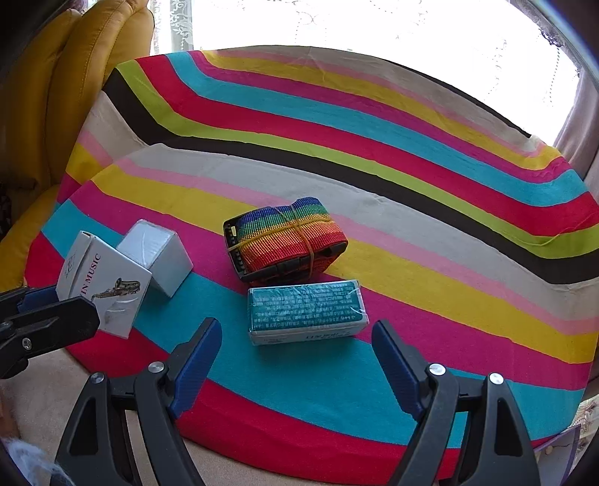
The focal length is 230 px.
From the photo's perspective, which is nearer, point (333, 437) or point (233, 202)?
point (333, 437)

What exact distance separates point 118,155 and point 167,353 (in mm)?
326

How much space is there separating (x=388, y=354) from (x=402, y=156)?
320 millimetres

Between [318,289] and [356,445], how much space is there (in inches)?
4.02

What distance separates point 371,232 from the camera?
0.673 feet

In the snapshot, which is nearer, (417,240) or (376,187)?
(417,240)

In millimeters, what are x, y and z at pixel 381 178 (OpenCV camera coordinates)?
(108, -101, 265)

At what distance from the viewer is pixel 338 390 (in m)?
0.124

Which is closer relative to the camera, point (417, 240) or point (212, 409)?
point (212, 409)

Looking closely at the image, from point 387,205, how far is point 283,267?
15.5cm

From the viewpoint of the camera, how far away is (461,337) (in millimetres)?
145

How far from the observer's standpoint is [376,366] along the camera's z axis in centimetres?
13.3

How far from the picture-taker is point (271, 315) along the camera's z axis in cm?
12.3

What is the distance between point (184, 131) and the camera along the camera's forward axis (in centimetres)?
32.1

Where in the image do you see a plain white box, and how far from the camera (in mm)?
(155,254), 128 mm

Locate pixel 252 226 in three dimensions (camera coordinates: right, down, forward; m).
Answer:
(-0.030, -0.022, 0.156)

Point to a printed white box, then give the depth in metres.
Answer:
(103,288), 0.079 metres

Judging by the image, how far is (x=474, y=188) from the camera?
0.915ft

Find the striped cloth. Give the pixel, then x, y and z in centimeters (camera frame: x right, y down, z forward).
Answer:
(412, 209), at (13.2, -5.5, 23.3)

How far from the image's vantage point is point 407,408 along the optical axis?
64mm
